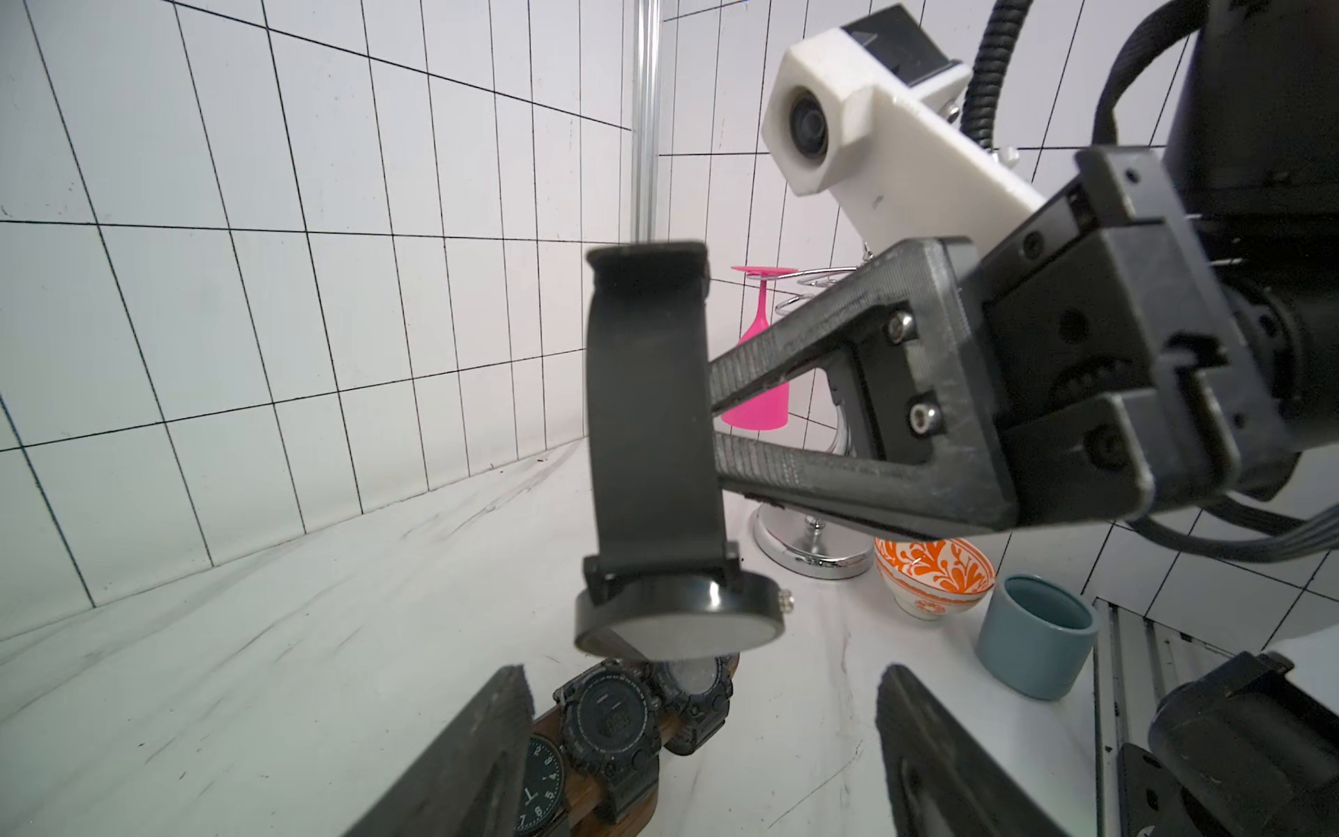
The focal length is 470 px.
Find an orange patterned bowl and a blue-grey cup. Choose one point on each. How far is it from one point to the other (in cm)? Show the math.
Orange patterned bowl: at (932, 575), depth ≈ 44.9 cm
Blue-grey cup: at (1035, 635), depth ≈ 38.1 cm
Difference across the image ≈ 5.5 cm
Depth difference = 44.9 − 38.1 = 6.8 cm
Distance = √(difference across the image² + depth difference²) = √(5.5² + 6.8²) = 8.7 cm
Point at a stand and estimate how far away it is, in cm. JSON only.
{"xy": [555, 721], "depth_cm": 24.5}
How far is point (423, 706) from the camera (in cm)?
33.7
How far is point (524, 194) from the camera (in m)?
0.65
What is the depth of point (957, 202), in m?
0.13
